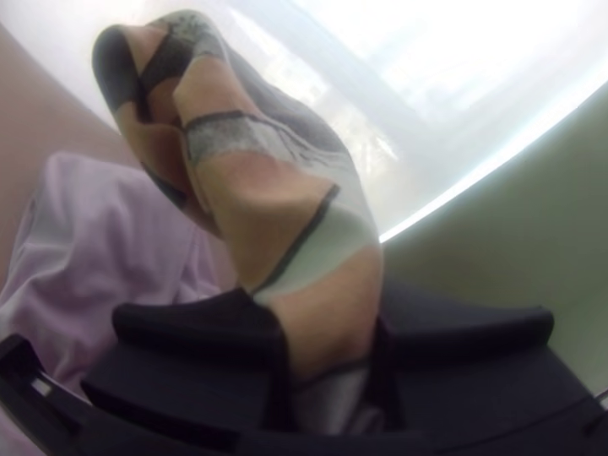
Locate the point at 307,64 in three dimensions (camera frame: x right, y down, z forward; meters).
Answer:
(0.001, -0.248, 0.393)

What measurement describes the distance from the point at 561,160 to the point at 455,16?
12.99 inches

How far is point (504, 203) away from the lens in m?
0.467

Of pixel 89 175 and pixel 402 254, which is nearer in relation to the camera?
pixel 89 175

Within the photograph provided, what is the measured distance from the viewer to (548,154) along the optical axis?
0.383 m

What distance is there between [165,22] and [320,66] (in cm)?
38.4

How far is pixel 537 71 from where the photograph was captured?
30.3 cm

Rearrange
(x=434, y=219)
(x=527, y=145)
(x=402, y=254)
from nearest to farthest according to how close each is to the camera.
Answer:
1. (x=527, y=145)
2. (x=434, y=219)
3. (x=402, y=254)

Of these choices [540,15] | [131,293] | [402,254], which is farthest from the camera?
[402,254]

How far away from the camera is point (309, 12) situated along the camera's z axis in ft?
1.098

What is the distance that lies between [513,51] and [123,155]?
56.6 cm

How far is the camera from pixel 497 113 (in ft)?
1.236

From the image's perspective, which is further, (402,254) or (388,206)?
(402,254)

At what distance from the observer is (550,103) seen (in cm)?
33.1

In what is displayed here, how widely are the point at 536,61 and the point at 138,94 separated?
524 mm

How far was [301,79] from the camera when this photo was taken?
16.25 inches

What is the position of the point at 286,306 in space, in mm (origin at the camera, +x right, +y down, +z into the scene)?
(-4, 17, 59)

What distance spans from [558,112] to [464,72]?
0.213 meters

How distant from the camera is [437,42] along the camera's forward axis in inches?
12.87

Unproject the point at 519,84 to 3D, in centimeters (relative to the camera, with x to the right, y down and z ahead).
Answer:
(34.8, -22.5, 33.1)

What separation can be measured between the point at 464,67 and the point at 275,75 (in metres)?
0.301

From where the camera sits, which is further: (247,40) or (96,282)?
(247,40)

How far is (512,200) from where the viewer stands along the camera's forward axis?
45.5cm
